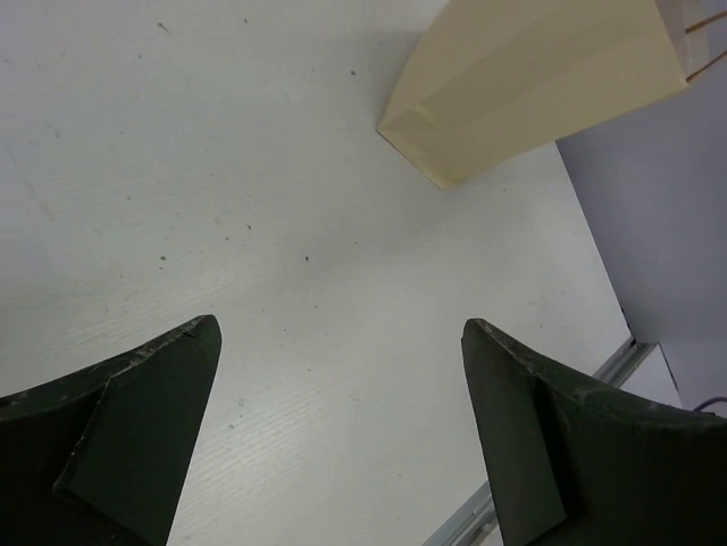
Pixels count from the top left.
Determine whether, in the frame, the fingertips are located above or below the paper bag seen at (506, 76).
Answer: Below.
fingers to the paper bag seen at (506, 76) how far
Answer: Approximately 357 millimetres.
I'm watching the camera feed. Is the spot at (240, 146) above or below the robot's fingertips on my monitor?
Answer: Above.
